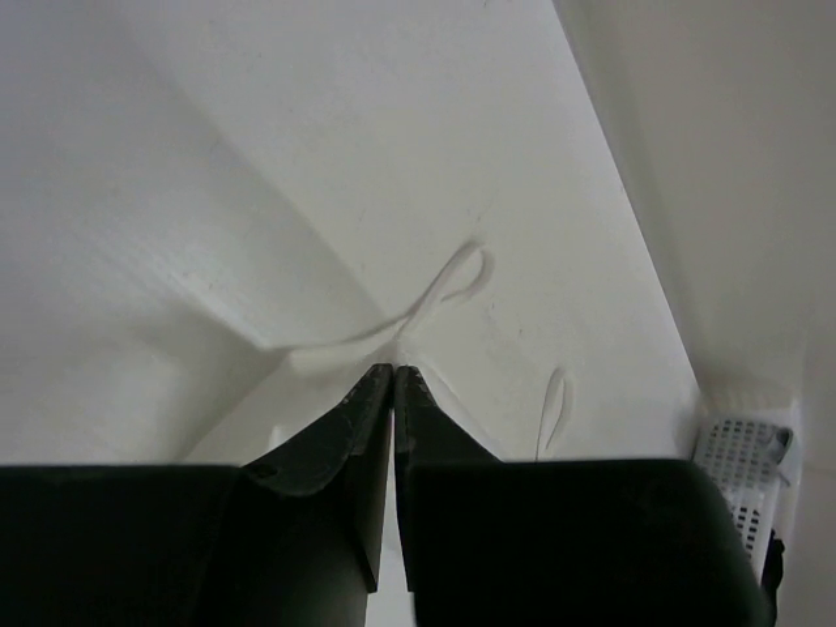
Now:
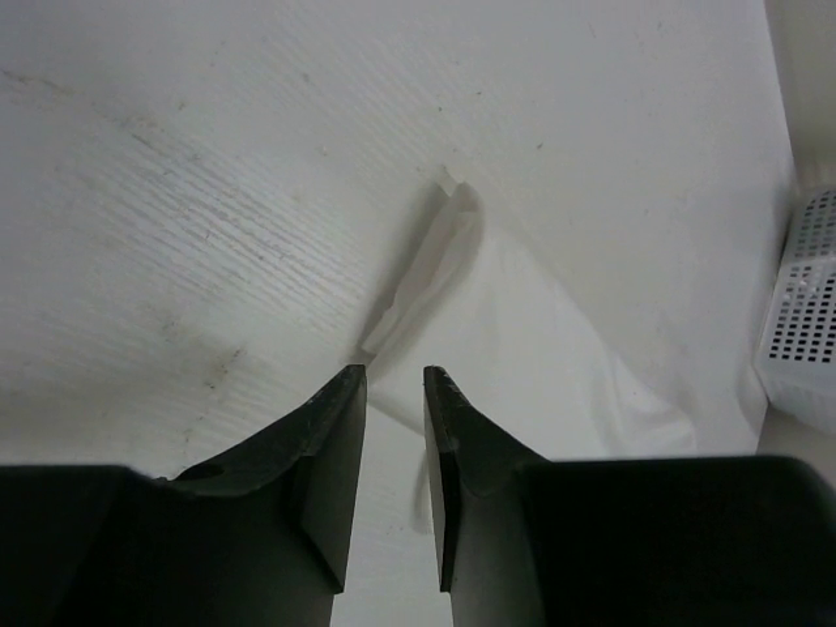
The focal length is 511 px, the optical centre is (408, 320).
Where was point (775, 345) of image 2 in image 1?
hidden
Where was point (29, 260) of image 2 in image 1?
out of view
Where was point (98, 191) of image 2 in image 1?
out of view
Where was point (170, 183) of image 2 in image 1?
out of view
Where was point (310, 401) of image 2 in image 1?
on the gripper
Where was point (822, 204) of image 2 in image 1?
[724, 433]
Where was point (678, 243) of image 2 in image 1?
hidden
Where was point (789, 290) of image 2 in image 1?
hidden
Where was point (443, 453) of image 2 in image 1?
on the gripper
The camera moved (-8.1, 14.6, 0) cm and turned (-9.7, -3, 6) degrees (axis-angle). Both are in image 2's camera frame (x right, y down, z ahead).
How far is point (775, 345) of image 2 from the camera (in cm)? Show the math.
Match in image 1: hidden, so can't triangulate
Depth by eye ~ 63.9 cm
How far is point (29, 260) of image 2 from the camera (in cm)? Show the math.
Match in image 1: out of view, so can't triangulate
Depth by eye ~ 13.1 cm
